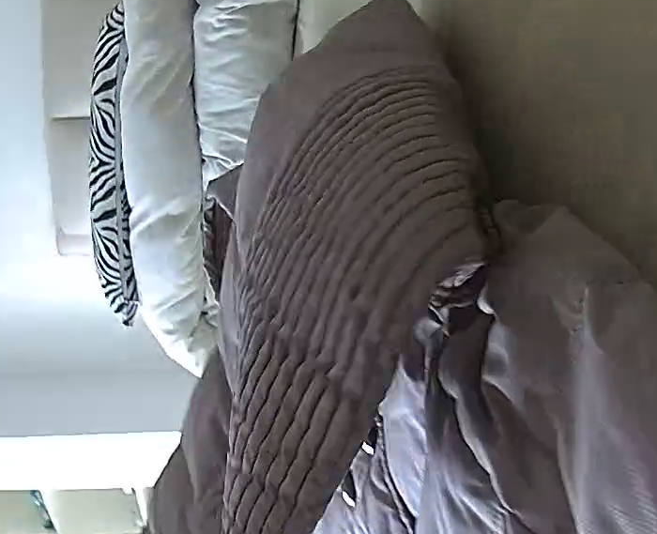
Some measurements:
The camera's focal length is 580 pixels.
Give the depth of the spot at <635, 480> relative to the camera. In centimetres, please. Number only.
11.1

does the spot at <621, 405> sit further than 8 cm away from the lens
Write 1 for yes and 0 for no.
1

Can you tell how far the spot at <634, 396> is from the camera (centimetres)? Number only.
11.5

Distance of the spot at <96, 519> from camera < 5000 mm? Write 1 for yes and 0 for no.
1

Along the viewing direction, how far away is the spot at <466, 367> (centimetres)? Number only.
18.4

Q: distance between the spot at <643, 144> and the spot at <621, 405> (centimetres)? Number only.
7.5

